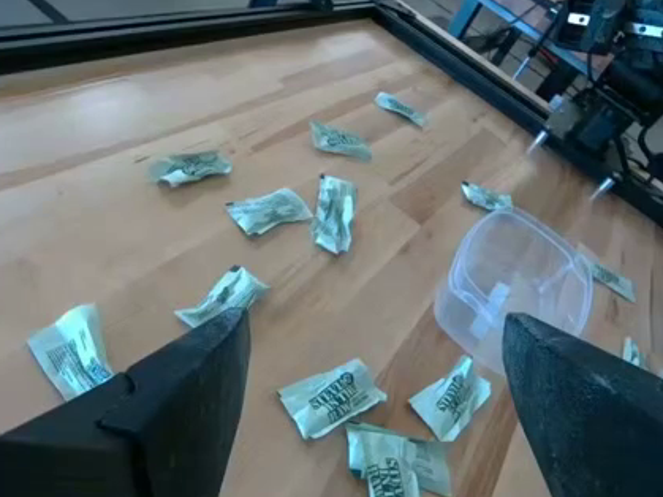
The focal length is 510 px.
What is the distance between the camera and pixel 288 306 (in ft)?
1.021

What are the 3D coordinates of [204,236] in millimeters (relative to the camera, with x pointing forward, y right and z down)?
(322, -79, -7)

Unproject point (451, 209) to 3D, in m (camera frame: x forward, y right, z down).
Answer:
(0.474, 0.111, -0.036)

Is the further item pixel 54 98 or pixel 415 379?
pixel 54 98

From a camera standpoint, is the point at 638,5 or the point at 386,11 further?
the point at 386,11

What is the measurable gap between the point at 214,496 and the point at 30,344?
0.609ft

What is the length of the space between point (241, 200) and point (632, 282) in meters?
0.420

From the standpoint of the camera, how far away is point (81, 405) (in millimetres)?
65

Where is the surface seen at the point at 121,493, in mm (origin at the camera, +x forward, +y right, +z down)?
(56, -23, 27)

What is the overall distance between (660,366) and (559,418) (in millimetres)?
440

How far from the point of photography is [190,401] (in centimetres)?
7.3

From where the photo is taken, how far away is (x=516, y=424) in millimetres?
321

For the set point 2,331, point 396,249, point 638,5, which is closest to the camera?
point 2,331

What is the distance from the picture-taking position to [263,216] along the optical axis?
1.153 ft

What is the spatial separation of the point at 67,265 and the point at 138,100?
0.173m

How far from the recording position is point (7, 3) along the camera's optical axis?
6.132ft

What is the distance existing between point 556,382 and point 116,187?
29.7 cm

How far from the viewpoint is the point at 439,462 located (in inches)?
10.85

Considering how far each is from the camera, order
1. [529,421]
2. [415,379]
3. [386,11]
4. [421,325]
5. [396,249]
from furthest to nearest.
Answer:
[386,11] → [396,249] → [421,325] → [415,379] → [529,421]

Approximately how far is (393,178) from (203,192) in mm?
190

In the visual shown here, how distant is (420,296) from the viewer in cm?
36.9

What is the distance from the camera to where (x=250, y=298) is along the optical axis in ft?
0.976

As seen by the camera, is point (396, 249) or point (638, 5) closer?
point (396, 249)
